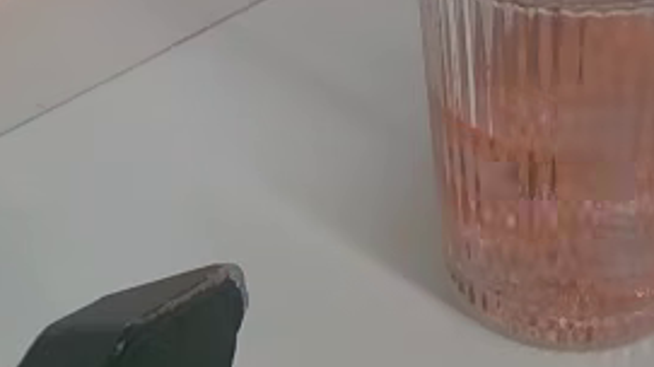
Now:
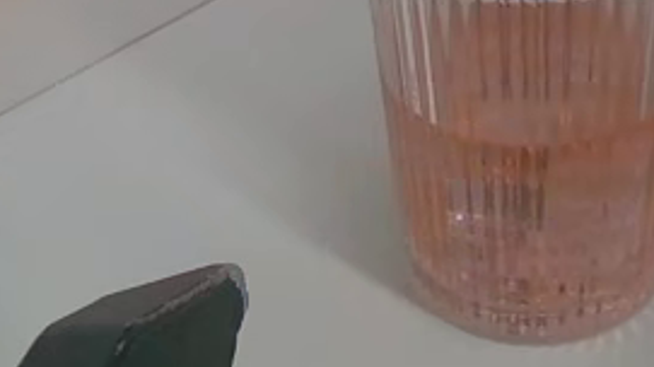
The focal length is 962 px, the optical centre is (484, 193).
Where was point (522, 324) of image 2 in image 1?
[555, 331]
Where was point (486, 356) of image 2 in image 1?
[516, 361]
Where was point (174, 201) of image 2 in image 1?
[213, 201]
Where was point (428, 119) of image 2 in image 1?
[469, 126]
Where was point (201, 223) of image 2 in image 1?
[239, 223]
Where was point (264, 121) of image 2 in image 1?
[301, 126]
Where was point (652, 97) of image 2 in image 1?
out of view
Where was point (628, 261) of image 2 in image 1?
out of view
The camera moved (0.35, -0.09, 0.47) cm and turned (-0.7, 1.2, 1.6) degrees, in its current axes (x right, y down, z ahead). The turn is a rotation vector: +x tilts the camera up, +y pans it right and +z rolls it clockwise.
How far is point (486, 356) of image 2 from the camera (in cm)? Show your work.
Match in image 1: (516, 361)
Lens distortion: small
With the camera's turn undone = (516, 361) rotated by (0.7, -1.2, -1.6) degrees = (500, 348)
Shift in x = 500 - 486 = 14 px
Pixels from centre = 500 - 484 = 16 px
Depth = (focal length * move right - pixels from centre * move ahead) / shift = (962 * 0.35 - 16 * 0.47) / 14 = (336.7 - 7.52) / 14 = 329.18 / 14 = 23.5 cm
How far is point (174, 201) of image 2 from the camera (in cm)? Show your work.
Match in image 1: (213, 201)
Lens distortion: small
With the camera's turn undone = (213, 201) rotated by (0.7, -1.2, -1.6) degrees = (191, 197)
Shift in x = 191 - 174 = 17 px
Pixels from centre = 191 - 484 = -293 px
Depth = (focal length * move right - pixels from centre * move ahead) / shift = (962 * 0.35 - (-293) * 0.47) / 17 = (336.7 - (-137.71)) / 17 = 474.41 / 17 = 27.9 cm
